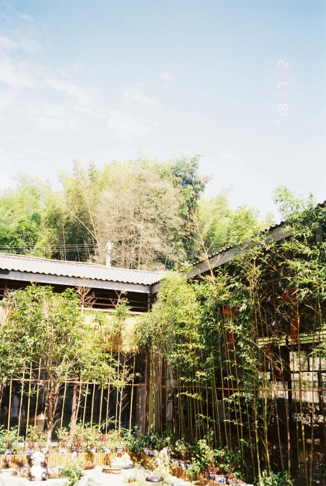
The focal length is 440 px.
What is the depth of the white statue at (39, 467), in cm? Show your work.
Edges: (37, 450), (38, 480)
Physical size ≈ 37.7 cm
Size in pixels = √((38 − 37)² + (480 − 450)²) = 30 px
Depth = focal length × physical size ÷ size in pixels = 440 × 37.7 ÷ 30 = 552.9 cm
